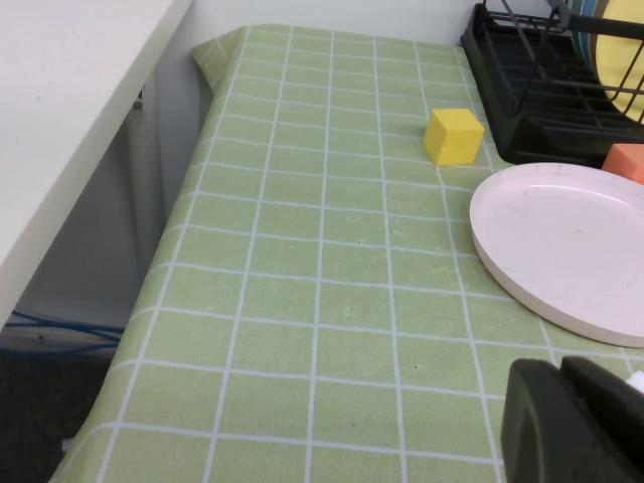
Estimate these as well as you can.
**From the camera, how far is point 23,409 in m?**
1.333 m.

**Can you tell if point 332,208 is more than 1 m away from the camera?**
No.

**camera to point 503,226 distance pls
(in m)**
0.477 m.

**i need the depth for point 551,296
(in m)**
0.421 m.

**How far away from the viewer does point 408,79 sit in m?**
0.685 m.

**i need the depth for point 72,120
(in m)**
0.470 m.

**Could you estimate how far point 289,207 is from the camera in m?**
0.477 m.

